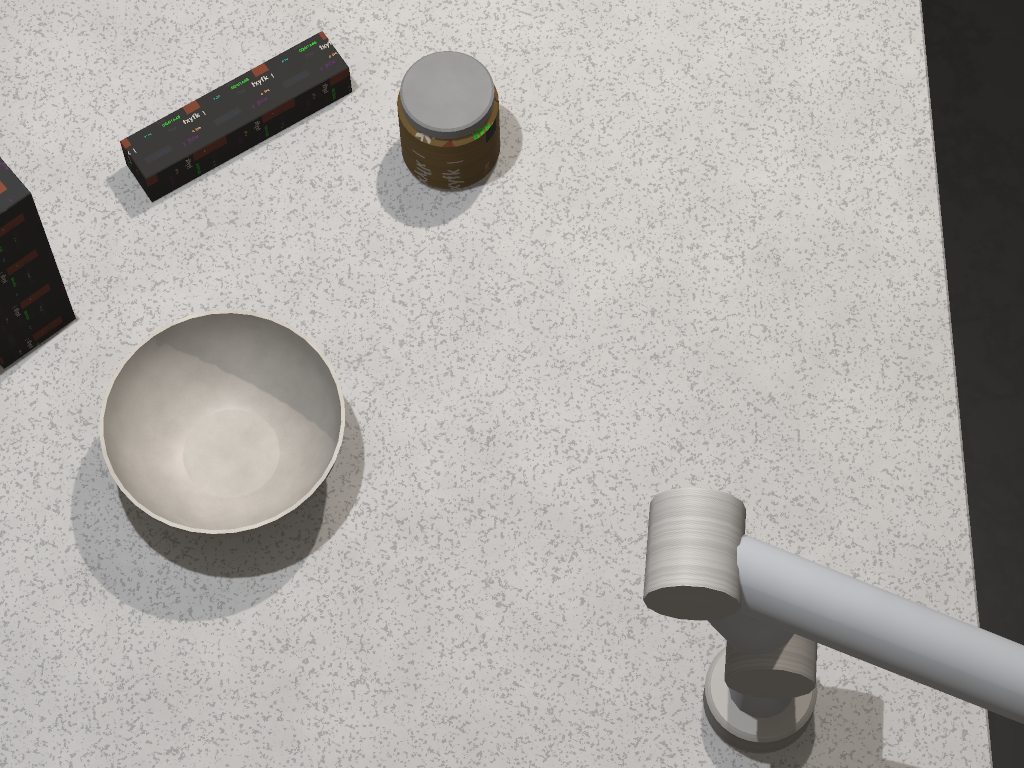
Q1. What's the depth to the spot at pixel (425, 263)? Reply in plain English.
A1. The z-distance from the camera to the spot at pixel (425, 263) is 2.18 meters.

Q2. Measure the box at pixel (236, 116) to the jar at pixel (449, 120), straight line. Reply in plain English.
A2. A string stretched from the box at pixel (236, 116) to the jar at pixel (449, 120) would measure 0.19 meters.

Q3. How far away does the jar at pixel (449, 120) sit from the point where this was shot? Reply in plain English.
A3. In camera coordinates, the jar at pixel (449, 120) has a depth of 2.13 meters.

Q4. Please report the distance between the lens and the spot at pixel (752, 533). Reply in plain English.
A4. Judging by eye, the spot at pixel (752, 533) is 2.08 meters from the camera.

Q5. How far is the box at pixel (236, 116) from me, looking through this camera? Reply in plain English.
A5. The camera depth at the box at pixel (236, 116) is 2.20 meters.

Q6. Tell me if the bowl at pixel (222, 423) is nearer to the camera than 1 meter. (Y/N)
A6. N.

